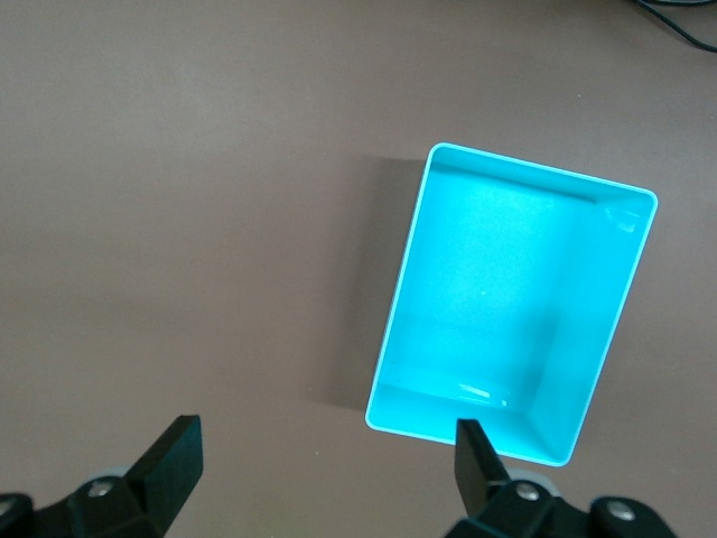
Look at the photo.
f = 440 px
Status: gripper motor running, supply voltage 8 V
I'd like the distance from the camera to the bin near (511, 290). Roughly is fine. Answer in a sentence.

The distance between the lens and the bin near (511, 290) is 0.56 m.

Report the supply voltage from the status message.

8 V

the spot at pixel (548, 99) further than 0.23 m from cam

yep

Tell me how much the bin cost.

Can't tell from the photo.

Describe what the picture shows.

An empty bright blue rectangular bin sits on a plain grey-brown surface, with two black gripper fingers at the bottom edge and a bit of dark cable in the top right corner.

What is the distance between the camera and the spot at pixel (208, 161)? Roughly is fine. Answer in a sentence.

By my estimate, the spot at pixel (208, 161) is 0.54 m from the camera.

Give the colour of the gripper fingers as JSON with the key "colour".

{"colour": "black"}

